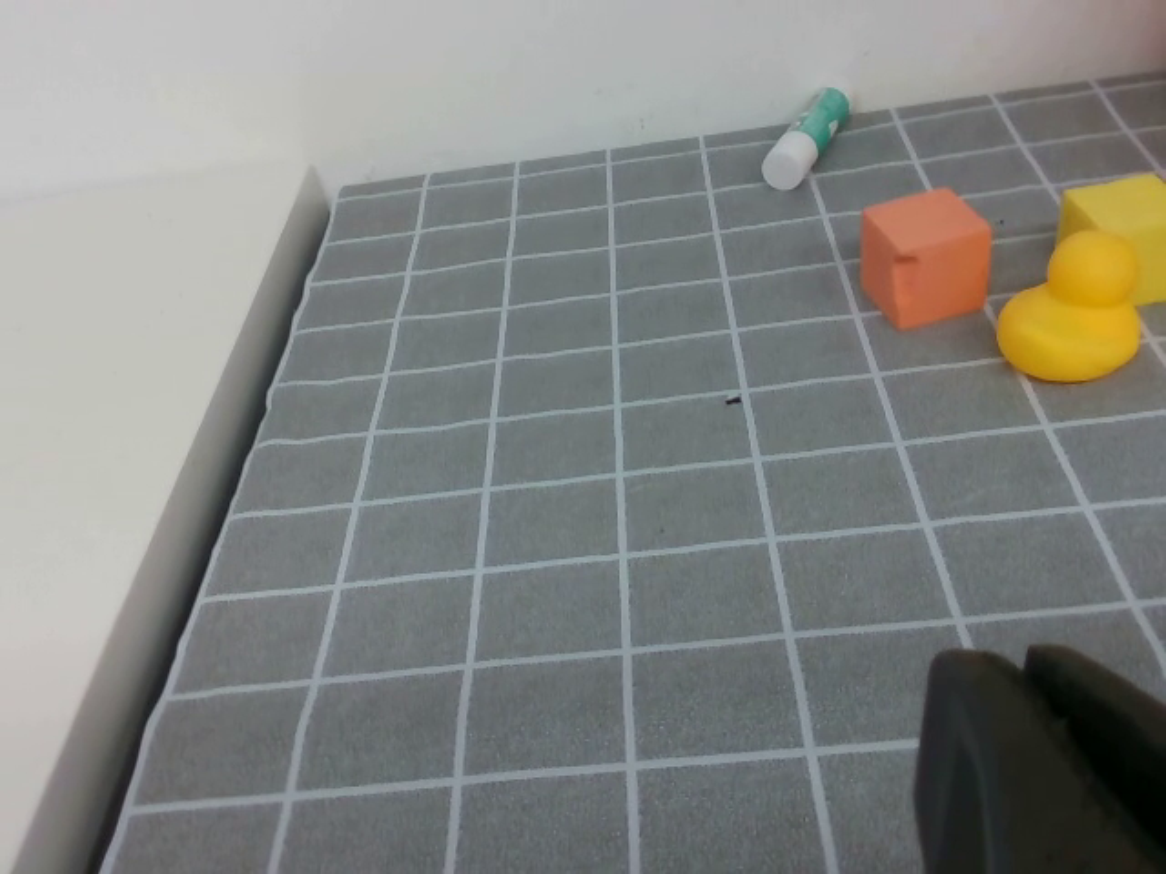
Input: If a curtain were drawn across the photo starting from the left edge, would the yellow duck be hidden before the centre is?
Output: No
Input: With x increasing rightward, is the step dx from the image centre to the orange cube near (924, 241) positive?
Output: Yes
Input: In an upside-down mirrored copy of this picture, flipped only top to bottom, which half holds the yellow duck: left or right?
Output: Right
